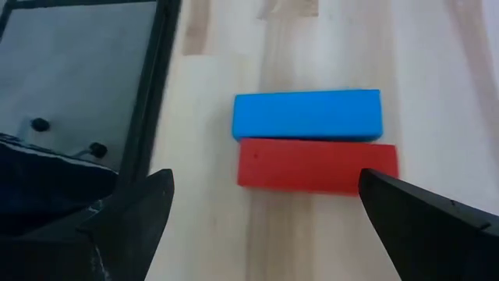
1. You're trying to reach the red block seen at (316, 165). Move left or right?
right
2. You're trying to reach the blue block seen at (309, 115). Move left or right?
right
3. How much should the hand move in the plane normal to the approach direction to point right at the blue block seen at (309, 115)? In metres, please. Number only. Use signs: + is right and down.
0.02, -0.02
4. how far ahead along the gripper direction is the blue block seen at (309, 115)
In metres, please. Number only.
0.03
